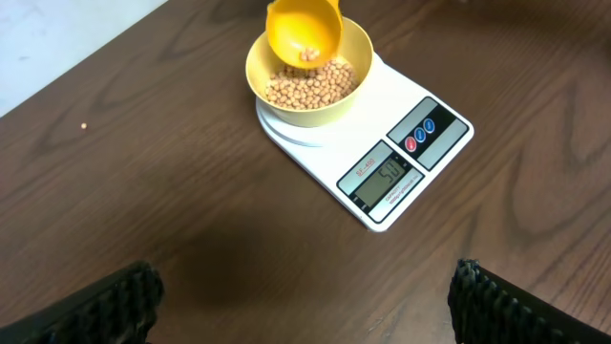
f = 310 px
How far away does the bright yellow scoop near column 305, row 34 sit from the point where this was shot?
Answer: Roughly 11.1 inches from the viewpoint.
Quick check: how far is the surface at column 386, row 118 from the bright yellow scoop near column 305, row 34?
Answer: About 4.5 inches apart.
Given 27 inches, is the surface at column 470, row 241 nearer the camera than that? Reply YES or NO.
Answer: YES
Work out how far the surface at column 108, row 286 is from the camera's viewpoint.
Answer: 3.0 inches or so.
